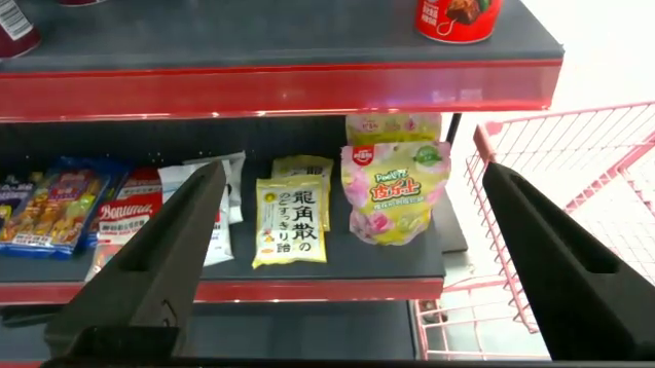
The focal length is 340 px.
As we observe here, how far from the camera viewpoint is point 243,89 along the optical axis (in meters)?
0.273

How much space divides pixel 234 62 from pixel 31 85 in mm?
172

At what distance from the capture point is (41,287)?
0.599 metres

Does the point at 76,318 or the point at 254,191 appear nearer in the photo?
the point at 76,318

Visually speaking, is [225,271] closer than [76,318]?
No

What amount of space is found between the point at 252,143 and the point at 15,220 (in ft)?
1.570

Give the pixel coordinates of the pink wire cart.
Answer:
(559, 194)

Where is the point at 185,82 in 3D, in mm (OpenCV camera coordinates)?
(-115, -82, 272)

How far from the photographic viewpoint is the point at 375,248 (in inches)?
24.51

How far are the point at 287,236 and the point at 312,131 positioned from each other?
0.232m

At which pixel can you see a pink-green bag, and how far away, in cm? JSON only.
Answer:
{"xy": [396, 189], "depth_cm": 54.3}

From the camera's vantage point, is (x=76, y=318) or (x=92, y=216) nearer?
(x=76, y=318)

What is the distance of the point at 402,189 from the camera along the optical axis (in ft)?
1.781

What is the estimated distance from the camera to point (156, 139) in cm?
72.9

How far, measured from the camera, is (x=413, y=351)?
875 mm

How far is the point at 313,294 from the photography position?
59.6 centimetres

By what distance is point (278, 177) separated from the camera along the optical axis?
2.338 ft

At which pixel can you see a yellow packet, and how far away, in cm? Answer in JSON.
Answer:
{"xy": [292, 219], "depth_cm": 63.6}

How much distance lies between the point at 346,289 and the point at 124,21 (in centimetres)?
48.9

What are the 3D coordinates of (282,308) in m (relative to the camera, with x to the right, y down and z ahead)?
(-0.128, 0.351, 0.942)
